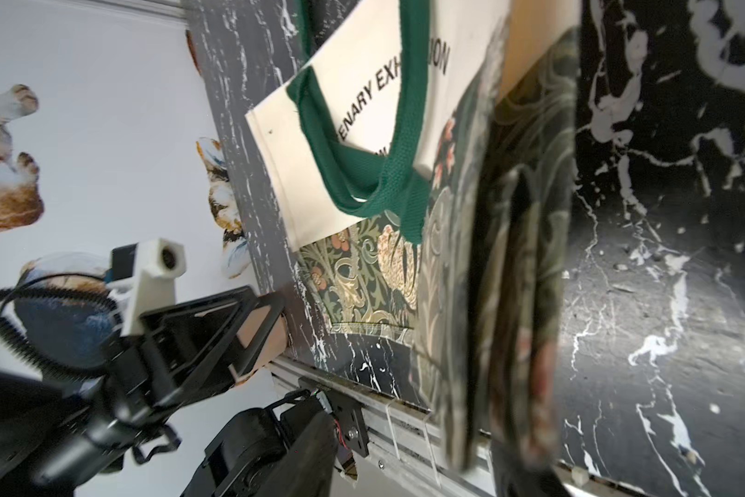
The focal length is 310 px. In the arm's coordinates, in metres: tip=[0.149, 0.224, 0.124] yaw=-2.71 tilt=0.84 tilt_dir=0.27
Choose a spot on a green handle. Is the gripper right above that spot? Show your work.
Green handle: at (374, 183)
Spot straight below the gripper: (576, 297)
Error right in the image ≈ -0.163 m
Error up in the image ≈ 0.038 m
Image right, in the arm's axes = (cos(yaw), sin(yaw)) = (cos(-2.71), sin(-2.71)) = (-0.908, -0.418)
Image up, in the arm's axes = (-sin(yaw), cos(yaw)) = (0.418, -0.908)
Move = error right * image right + error up * image up = -0.163 * (-0.908, -0.418) + 0.038 * (0.418, -0.908) = (0.164, 0.034) m
Target = tip + move = (0.149, 0.224) + (0.164, 0.034) = (0.313, 0.258) m
Distance to move = sqrt(0.164^2 + 0.034^2) = 0.167 m
Lined up (within 0.02 m)? 0.167 >= 0.02, so no
